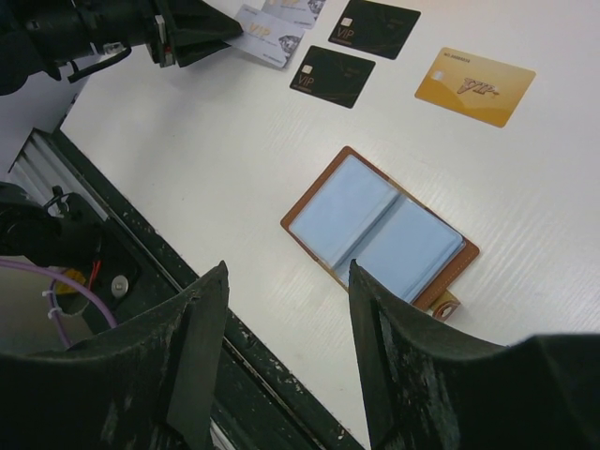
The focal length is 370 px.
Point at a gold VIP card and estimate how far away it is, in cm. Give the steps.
Location: (480, 88)
Endpoints: (430, 68), (520, 100)
Apparent span = sqrt((520 - 430)^2 + (100 - 68)^2) = 96 px
Real span: about 8.4 cm
Distance = focal length * real span / apparent span = 370 * 8.4 / 96 = 32.4 cm
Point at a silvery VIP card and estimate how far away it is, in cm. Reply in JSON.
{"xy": [269, 37], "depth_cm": 43.9}
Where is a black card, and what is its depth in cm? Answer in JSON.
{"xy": [376, 28], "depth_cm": 37.7}
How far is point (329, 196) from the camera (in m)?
0.354
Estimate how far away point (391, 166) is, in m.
0.343
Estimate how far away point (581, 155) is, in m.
0.279
